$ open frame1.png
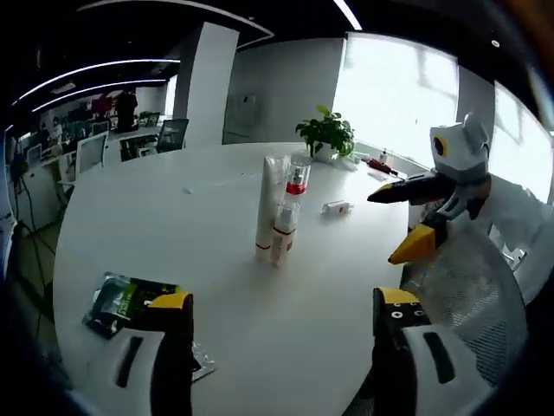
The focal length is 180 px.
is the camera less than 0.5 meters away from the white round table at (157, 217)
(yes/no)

Yes.

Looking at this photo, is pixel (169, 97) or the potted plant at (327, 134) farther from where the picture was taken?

Pixel (169, 97).

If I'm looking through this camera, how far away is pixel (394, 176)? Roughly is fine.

1.3 meters.

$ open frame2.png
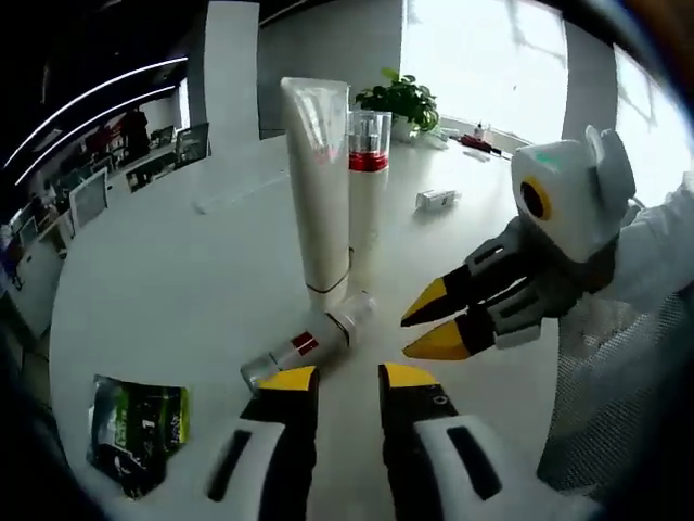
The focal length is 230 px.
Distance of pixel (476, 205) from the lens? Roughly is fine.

0.4 meters.

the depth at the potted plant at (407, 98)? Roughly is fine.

0.8 meters.

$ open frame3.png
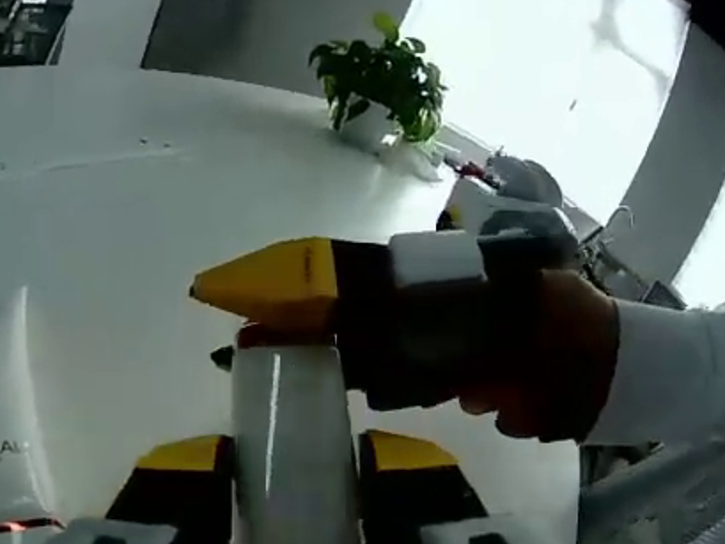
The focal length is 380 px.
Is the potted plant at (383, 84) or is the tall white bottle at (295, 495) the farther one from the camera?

The potted plant.

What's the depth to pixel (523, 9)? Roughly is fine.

1.8 meters.

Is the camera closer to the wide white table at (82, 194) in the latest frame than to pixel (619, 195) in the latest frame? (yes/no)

Yes.

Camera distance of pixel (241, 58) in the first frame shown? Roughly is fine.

2.8 meters.

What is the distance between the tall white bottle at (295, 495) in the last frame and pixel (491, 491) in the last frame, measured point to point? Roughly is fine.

0.2 meters.

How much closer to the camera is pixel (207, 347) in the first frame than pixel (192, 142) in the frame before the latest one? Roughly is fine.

1.3 meters.

